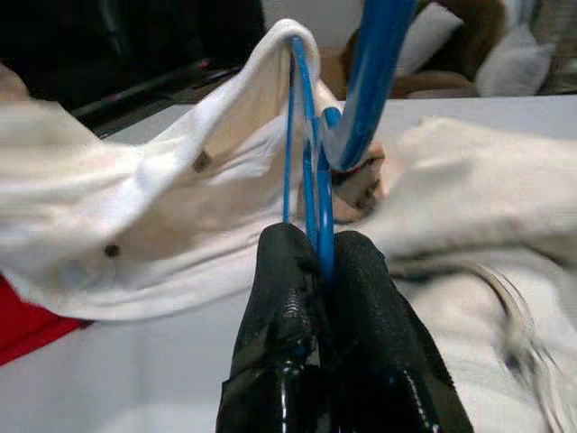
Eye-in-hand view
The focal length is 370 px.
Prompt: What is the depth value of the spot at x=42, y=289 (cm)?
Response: 27.4 centimetres

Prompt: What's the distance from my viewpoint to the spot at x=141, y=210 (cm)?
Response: 24.1 centimetres

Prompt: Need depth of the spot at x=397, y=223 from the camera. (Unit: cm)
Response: 23.4 centimetres

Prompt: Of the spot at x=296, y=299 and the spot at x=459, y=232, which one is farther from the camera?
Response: the spot at x=459, y=232

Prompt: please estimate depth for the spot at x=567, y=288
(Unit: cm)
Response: 18.2 centimetres

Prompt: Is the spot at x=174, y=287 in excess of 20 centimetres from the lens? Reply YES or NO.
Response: YES

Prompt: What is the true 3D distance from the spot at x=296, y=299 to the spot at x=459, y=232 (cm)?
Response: 17.2 centimetres

